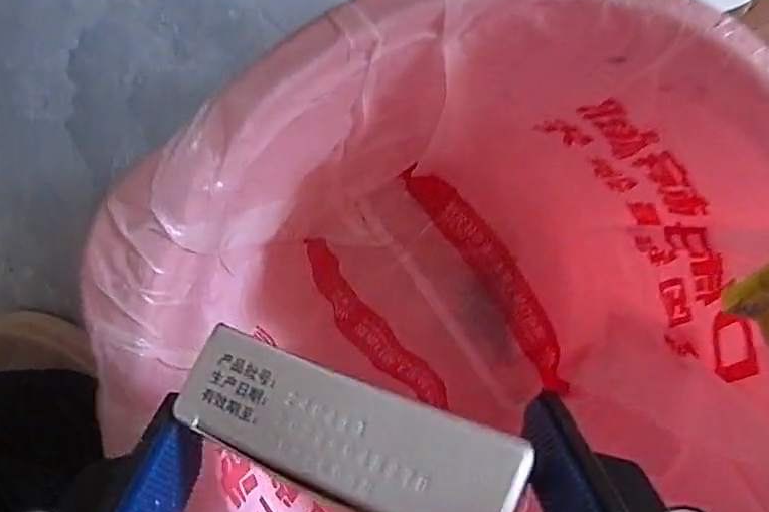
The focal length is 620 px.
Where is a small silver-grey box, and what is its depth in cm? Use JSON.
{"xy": [447, 479], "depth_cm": 8.7}
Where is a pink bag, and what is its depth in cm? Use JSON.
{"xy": [503, 180], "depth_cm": 35.5}
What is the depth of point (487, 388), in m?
0.418
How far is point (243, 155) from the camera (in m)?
0.159
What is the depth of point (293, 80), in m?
0.152
